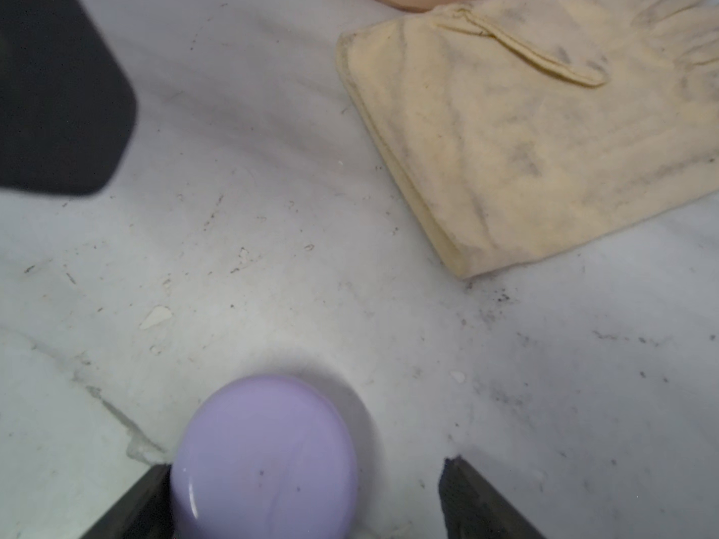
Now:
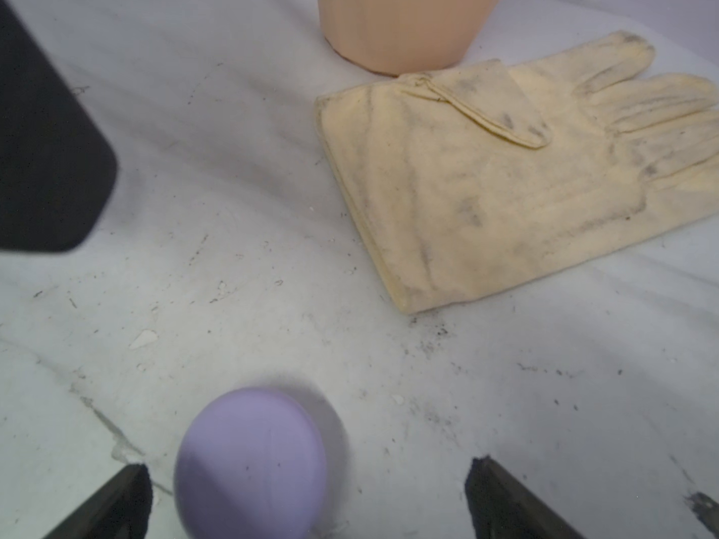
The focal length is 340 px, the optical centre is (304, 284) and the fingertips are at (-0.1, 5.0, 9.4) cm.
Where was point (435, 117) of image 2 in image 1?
[478, 53]
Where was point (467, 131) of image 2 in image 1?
[514, 69]
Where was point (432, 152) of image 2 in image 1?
[477, 93]
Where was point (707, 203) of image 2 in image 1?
out of view
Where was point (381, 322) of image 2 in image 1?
[432, 288]
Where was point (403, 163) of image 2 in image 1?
[445, 106]
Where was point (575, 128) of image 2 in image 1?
[639, 62]
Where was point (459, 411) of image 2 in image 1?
[530, 388]
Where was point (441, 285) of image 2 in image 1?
[502, 243]
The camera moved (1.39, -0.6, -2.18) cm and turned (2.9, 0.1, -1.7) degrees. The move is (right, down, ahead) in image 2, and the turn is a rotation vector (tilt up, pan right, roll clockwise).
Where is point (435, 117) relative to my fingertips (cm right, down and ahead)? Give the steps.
Same point in image 1: (478, 53)
Lens distortion: small
Without the rotation = (478, 53) rotated by (-2.9, -0.1, 1.7) degrees = (478, 83)
Disparity in x = 478 − 435 = 43 px
Pixels from centre = 478 − 304 = 174 px
Depth = (focal length × move right − pixels from centre × move ahead) / disparity = (340 × 1.39 − 174 × (-2.18)) / 43 = (472.6 − (-379.32)) / 43 = 851.92 / 43 = 19.8 cm
Right of the camera ≈ 7.6 cm
Down from the camera ≈ -9.1 cm
Offset = (right, down, depth) − fingertips = (7.6, -9.1, 19.8) − (-0.1, 5.0, 9.4) = (7.7, -14.1, 10.4) cm
Would closing now pinch that exact spot? no
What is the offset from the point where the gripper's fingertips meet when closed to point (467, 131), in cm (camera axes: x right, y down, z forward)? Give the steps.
Same point in image 1: (514, 69)
Lens distortion: small
Without the rotation = (514, 69) rotated by (-2.9, -0.1, 1.7) degrees = (513, 99)
Disparity in x = 513 − 467 = 46 px
Pixels from centre = 513 − 304 = 209 px
Depth = (focal length × move right − pixels from centre × move ahead) / disparity = (340 × 1.39 − 209 × (-2.18)) / 46 = (472.6 − (-455.62)) / 46 = 928.22 / 46 = 20.2 cm
Right of the camera ≈ 9.7 cm
Down from the camera ≈ -8.5 cm
Offset = (right, down, depth) − fingertips = (9.7, -8.5, 20.2) − (-0.1, 5.0, 9.4) = (9.8, -13.5, 10.8) cm
Would closing now pinch that exact spot? no
